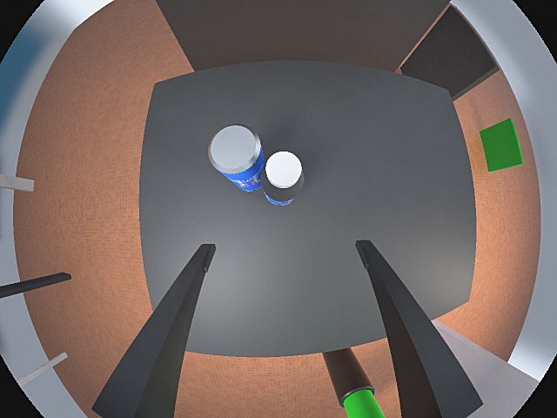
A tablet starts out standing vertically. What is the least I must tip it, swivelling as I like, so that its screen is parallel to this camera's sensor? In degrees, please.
88

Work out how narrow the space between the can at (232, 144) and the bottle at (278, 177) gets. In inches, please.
0.2

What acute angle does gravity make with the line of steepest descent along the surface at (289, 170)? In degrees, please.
90

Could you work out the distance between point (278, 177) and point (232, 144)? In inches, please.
2.3

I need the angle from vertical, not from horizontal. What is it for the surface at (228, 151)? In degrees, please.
90

